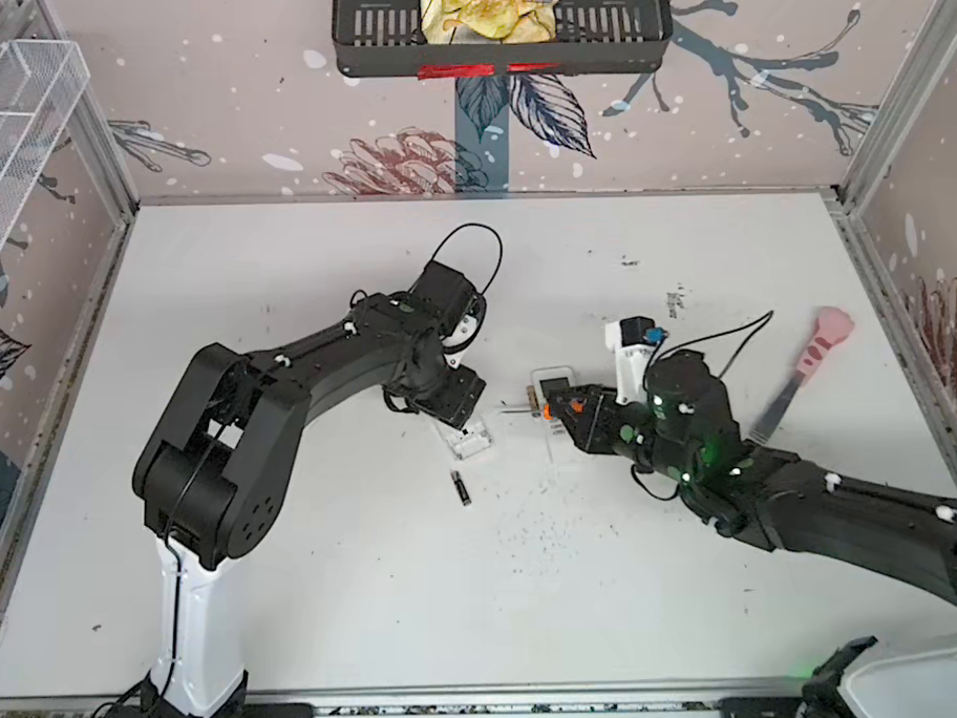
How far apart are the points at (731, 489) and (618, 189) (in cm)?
69.4
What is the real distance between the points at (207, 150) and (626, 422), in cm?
79.4
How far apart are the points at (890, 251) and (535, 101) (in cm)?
60.5
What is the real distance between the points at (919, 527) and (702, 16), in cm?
74.0
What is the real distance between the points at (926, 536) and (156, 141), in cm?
111.0
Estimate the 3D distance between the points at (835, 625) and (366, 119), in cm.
89.9
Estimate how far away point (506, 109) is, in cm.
117.3
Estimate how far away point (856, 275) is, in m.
1.15
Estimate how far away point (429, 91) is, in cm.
114.7
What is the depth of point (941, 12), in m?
1.01
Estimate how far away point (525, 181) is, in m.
1.26
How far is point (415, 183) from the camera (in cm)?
126.6
